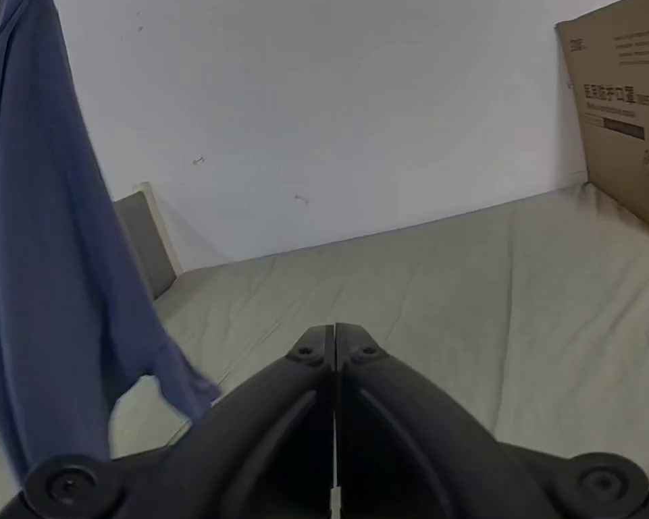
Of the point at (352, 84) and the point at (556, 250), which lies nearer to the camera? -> point at (556, 250)
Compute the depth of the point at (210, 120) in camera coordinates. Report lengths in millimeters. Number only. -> 1214
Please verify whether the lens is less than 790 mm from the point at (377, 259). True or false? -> false
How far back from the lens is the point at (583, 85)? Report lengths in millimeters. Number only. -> 835
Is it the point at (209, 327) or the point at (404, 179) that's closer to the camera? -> point at (209, 327)
